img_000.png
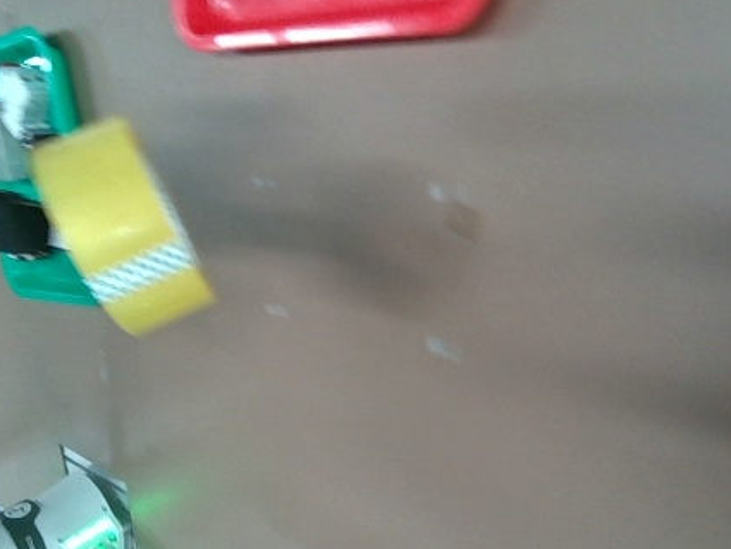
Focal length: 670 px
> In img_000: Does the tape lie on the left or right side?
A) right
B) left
B)
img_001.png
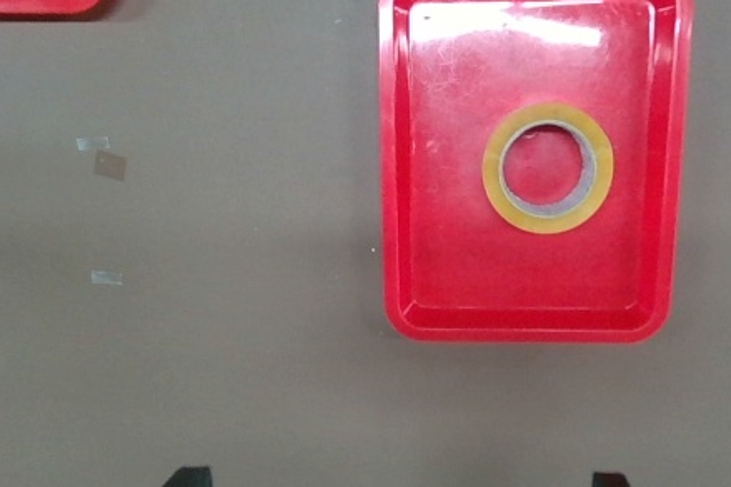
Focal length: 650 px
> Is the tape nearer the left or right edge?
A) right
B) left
A)
